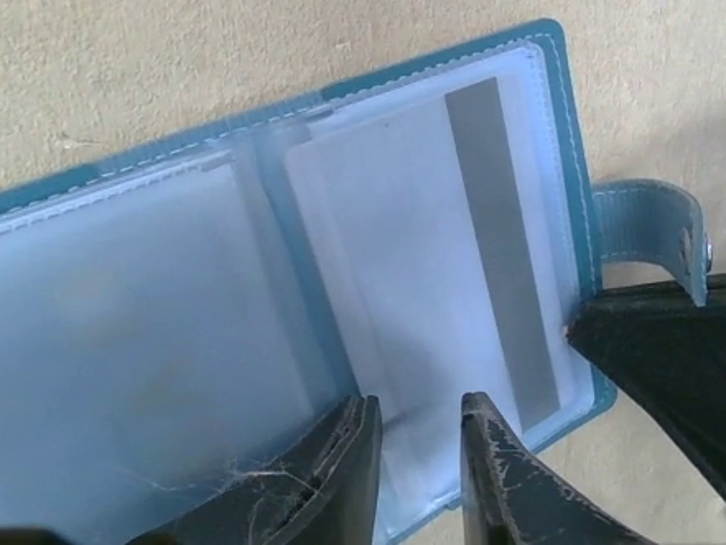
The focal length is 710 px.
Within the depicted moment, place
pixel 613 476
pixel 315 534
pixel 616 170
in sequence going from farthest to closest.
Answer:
pixel 613 476 > pixel 616 170 > pixel 315 534

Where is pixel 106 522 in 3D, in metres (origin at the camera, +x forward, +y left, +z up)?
(0.134, 0.046, -0.046)

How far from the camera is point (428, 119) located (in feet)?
0.480

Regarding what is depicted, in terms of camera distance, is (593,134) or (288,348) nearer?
(288,348)

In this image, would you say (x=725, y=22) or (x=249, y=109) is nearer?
(x=249, y=109)

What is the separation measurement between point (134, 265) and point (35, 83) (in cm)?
3.2

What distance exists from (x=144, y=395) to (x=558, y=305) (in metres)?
0.097

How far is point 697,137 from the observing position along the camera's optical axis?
0.608ft

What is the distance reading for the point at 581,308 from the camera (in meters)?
0.169

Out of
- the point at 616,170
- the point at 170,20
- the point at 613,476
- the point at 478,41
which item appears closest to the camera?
the point at 170,20

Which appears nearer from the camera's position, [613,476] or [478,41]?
[478,41]

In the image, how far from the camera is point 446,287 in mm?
156

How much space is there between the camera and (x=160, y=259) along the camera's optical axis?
0.129m

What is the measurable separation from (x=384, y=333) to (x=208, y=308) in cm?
3.7

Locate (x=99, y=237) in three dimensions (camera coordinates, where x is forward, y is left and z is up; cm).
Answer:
(12.4, 4.3, 0.6)

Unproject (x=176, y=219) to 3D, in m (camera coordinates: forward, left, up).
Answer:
(0.129, 0.032, 0.009)

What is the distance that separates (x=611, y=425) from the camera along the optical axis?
0.194 m

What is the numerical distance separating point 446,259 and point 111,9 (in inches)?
3.09

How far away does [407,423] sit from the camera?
159 mm

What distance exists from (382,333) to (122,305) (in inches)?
2.04

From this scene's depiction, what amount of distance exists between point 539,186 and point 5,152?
0.105 metres

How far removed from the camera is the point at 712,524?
0.227m

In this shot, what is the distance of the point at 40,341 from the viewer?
4.85 inches
